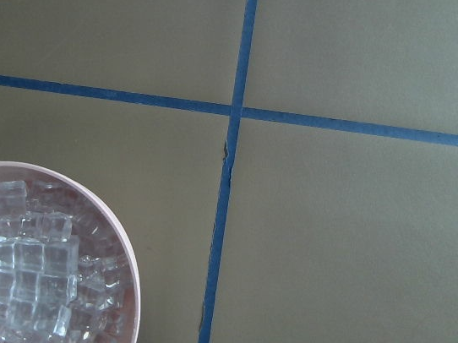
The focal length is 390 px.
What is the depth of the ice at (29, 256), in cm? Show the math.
Physical span ~ 2.5 cm
Edge pixels: (29, 238), (29, 269)
Span in pixels = 269 - 238 = 31 px
Depth = focal length * physical span / span in pixels = 390 * 2.5 / 31 = 31.5 cm
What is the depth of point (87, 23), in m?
0.386
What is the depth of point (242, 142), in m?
0.371
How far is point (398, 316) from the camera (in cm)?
35.5
